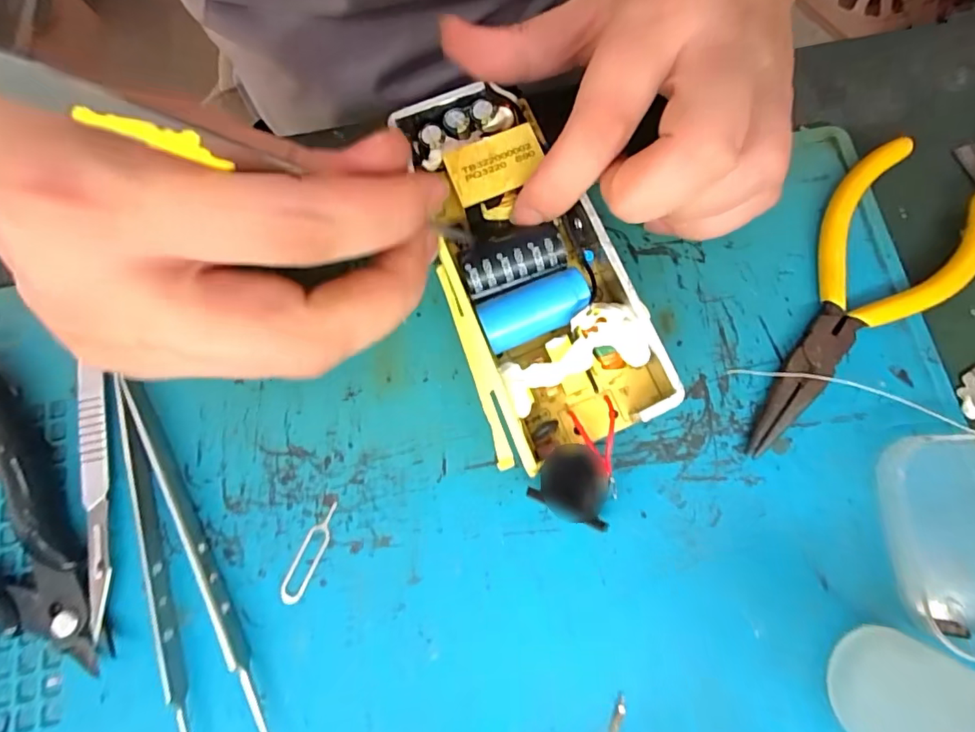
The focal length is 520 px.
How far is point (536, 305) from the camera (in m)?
0.169
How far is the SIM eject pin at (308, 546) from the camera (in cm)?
17.3
